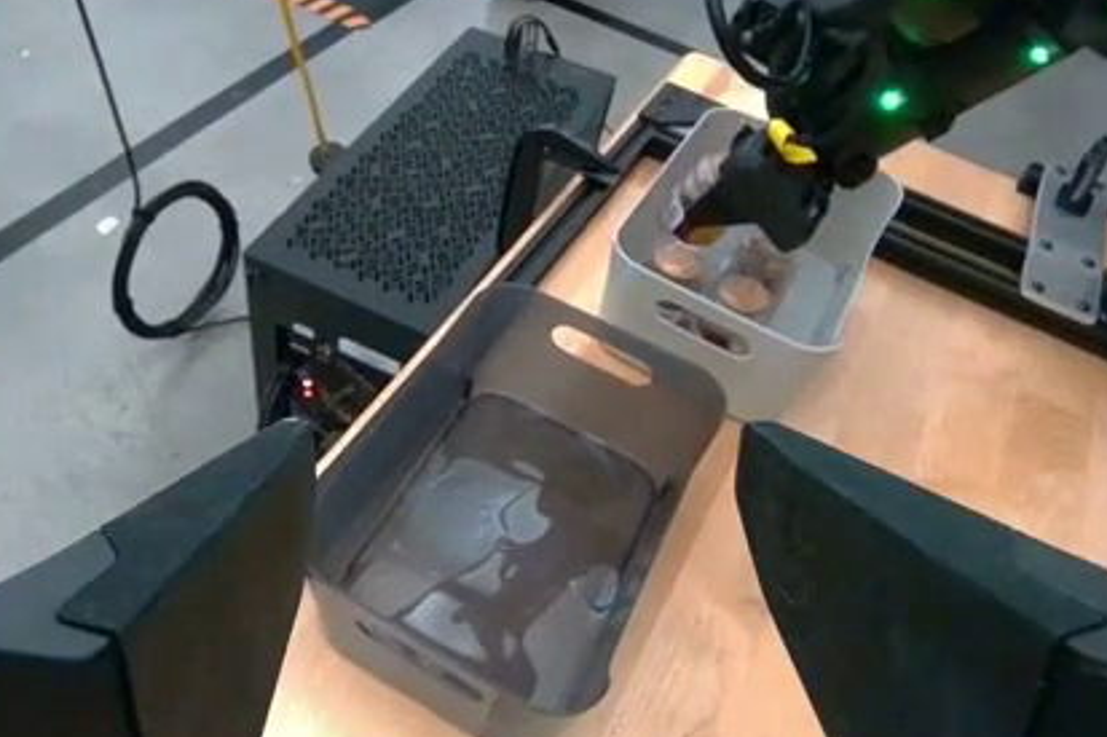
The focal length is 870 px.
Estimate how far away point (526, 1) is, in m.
2.58
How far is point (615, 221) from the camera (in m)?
0.62
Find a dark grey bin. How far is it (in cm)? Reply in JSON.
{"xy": [499, 497], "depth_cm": 46.6}
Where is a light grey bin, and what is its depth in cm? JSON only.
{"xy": [762, 357], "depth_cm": 47.6}
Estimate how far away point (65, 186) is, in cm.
184.4
